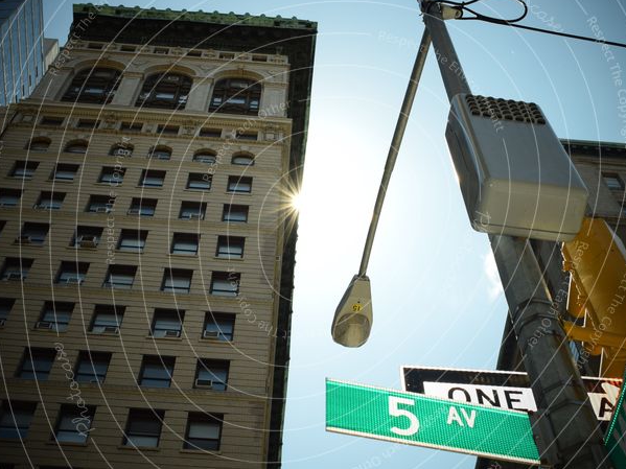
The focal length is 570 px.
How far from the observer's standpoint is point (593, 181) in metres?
37.0

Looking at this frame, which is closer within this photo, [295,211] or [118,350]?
[118,350]

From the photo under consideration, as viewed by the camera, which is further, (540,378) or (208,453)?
(208,453)

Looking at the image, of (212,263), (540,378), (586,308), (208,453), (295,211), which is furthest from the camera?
(295,211)

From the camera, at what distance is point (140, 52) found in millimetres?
47472

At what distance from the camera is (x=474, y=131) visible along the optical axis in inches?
98.6

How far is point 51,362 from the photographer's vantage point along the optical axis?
83.1 ft

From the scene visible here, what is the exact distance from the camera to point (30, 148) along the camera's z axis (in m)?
37.2

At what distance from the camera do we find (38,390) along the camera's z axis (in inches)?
939

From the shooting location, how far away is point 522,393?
5.62 metres

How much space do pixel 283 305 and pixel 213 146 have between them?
12.9 m

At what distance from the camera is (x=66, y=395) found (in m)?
23.9

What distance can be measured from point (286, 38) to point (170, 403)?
36316mm

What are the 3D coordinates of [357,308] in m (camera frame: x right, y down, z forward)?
(0.34, 0.56, 4.28)

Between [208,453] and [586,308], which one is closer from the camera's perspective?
[586,308]

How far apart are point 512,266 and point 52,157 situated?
38340 millimetres

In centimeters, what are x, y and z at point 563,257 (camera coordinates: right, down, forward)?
(141, 13, 318)

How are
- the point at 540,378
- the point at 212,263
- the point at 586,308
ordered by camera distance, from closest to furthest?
the point at 540,378 < the point at 586,308 < the point at 212,263

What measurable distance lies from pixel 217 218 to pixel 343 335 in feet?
95.6

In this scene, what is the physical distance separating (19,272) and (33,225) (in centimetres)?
341

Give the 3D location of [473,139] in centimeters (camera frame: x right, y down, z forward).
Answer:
(70, -41, 246)

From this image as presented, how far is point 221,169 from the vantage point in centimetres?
3647

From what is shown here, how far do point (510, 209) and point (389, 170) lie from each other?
4.51 feet
